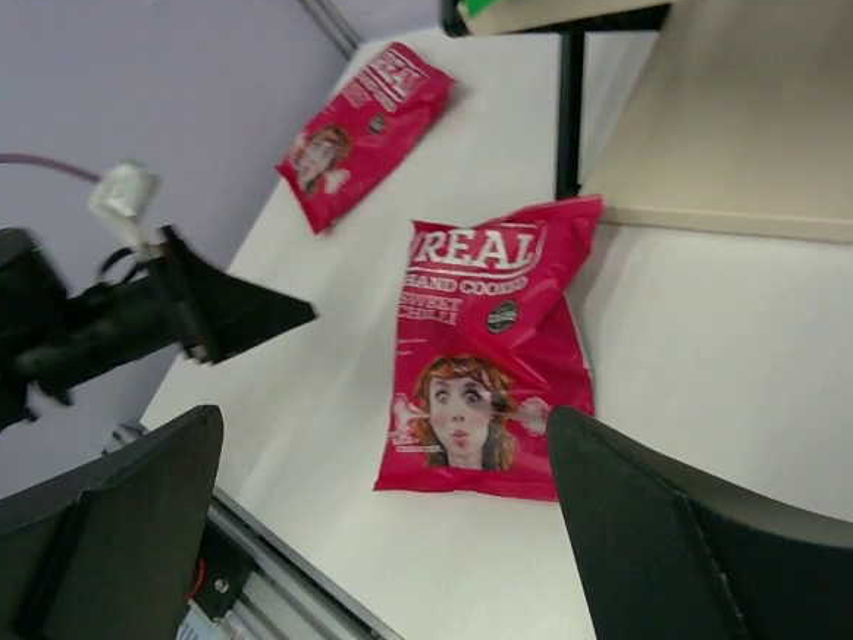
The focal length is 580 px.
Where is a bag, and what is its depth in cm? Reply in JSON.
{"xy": [378, 118], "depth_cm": 75.7}
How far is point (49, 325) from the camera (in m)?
0.396
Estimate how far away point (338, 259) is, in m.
0.718
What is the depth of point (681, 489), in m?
0.087
